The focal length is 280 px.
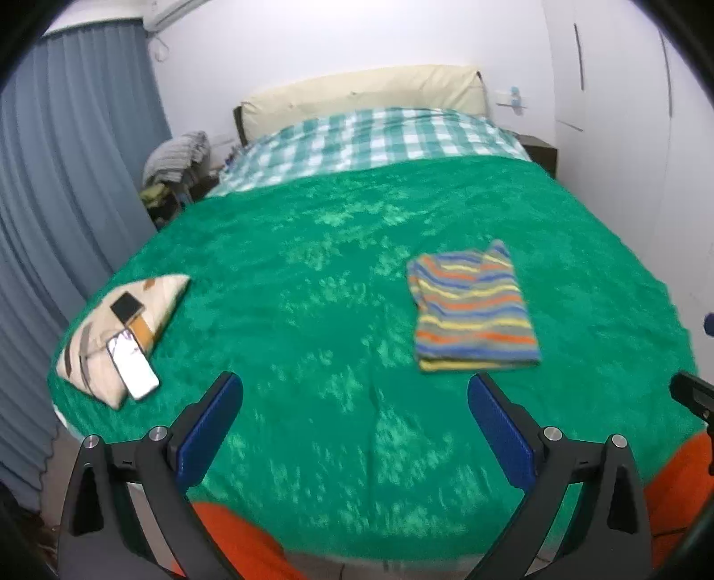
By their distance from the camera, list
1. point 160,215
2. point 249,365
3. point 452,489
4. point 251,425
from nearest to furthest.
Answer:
point 452,489
point 251,425
point 249,365
point 160,215

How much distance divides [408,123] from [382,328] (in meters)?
1.333

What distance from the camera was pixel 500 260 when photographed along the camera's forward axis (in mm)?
490

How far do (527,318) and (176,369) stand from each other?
0.617m

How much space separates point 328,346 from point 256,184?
44.49 inches

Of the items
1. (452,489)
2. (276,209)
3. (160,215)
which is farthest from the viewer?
(160,215)

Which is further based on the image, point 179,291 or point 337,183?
point 337,183

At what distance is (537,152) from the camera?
128.5 centimetres

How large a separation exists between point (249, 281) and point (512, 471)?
1.976 feet

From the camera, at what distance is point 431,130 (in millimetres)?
1229

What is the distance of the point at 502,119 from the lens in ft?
4.828

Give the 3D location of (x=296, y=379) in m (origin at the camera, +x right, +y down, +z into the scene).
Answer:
(-0.084, 0.121, 0.381)

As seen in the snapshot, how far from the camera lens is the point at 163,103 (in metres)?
1.483

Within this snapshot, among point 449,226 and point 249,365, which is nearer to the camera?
point 249,365

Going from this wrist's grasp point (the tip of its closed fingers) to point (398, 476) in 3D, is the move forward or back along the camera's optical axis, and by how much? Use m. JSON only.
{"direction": "forward", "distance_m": 0.128}

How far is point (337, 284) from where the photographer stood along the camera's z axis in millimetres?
527

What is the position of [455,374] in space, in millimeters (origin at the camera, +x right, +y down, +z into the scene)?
(137, 106, 344)

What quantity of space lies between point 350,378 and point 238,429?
6.95 inches

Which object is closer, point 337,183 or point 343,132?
point 337,183

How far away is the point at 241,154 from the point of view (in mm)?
1615

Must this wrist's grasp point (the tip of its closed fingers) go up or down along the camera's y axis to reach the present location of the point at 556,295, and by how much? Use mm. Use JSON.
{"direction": "up", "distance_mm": 37}

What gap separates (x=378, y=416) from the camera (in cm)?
32.1

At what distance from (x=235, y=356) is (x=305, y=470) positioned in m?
0.232

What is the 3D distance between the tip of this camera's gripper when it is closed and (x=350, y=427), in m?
0.225

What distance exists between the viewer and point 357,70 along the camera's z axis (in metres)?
1.350

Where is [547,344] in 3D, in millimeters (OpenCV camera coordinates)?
(298, 74, 343)

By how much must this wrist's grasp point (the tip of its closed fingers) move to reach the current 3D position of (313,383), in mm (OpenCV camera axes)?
(-58, 89, 242)
